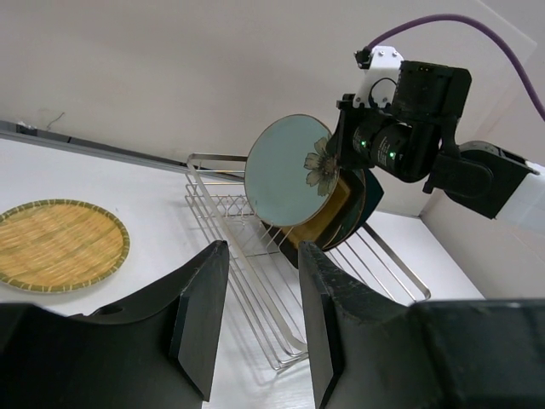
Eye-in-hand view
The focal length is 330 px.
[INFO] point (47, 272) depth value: 43.2 centimetres
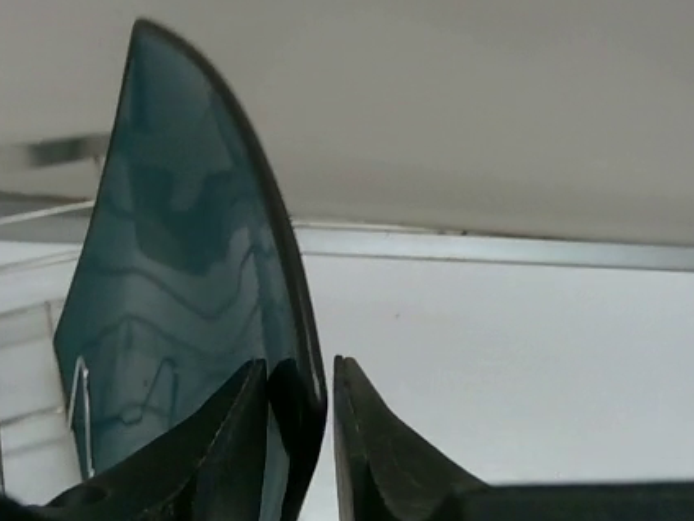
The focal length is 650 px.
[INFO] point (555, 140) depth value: 40.3 centimetres
